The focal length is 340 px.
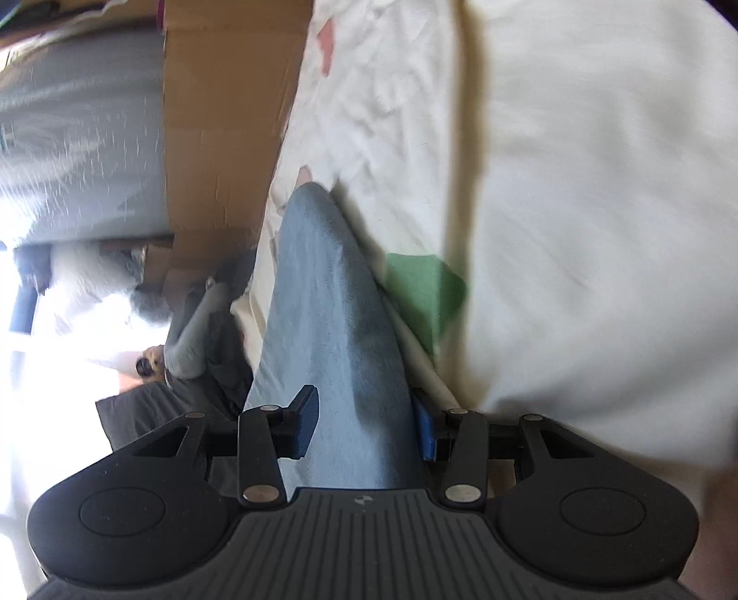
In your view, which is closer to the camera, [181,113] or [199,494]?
[199,494]

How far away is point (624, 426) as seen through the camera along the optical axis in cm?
6.5

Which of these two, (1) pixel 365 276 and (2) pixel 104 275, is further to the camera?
(2) pixel 104 275

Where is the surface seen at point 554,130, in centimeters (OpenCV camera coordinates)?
(5.5, -5.4, 7.9)

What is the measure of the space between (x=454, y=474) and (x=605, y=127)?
0.305 feet

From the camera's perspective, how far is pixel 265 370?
0.377 m

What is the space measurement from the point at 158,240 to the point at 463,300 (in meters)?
0.824

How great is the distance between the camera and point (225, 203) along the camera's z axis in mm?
662

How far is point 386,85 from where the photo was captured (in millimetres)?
164

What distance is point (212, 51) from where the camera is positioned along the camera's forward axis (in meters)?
0.339

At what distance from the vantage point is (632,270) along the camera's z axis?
0.063 metres

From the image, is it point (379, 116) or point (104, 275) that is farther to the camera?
point (104, 275)

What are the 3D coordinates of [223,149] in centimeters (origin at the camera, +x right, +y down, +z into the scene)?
(-25.7, -29.5, 52.6)

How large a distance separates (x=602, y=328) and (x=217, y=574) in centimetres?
9.5

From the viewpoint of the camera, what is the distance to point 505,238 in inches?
4.05

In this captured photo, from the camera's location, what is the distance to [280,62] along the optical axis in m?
0.385

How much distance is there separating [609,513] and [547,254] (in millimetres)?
70

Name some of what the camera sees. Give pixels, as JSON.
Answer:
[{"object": "jeans", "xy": [332, 323]}]
